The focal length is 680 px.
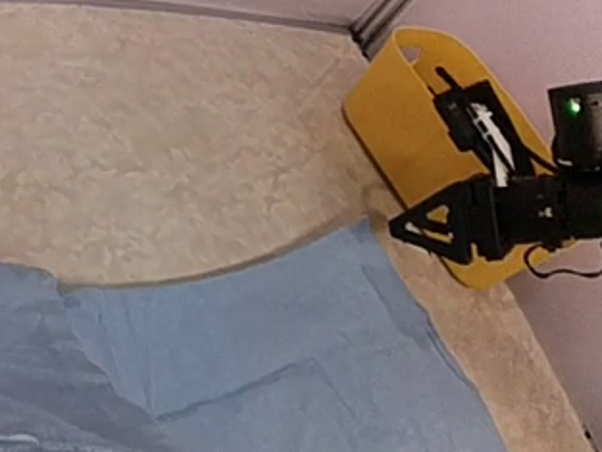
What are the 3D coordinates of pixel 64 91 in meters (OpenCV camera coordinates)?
(-0.203, -0.121, 0.562)

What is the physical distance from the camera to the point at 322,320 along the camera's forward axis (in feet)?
1.91

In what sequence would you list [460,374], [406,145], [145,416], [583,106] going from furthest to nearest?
[406,145]
[460,374]
[583,106]
[145,416]

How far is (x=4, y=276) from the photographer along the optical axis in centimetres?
41.9

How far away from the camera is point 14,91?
1.733ft

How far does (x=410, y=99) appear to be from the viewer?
0.71 m

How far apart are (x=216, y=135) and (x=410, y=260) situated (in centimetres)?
24.3

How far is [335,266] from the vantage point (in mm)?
623

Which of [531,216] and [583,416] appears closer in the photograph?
[531,216]

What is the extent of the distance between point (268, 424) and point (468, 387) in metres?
0.25

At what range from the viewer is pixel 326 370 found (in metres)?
0.55

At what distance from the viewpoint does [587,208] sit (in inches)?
20.17

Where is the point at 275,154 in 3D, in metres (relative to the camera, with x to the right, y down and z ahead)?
(-0.025, -0.072, 0.683)

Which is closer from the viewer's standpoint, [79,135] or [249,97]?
[79,135]

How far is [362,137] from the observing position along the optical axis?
2.577ft

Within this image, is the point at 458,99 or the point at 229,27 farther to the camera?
the point at 229,27

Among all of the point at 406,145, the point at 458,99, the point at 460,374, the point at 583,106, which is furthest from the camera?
the point at 406,145

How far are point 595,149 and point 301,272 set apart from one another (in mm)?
270

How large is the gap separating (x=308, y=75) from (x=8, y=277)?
19.36 inches

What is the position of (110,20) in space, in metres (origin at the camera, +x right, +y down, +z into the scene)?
(-0.189, -0.214, 0.657)

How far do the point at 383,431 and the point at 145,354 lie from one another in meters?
0.22

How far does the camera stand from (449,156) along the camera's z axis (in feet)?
2.28

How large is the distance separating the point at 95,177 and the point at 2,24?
0.19 meters
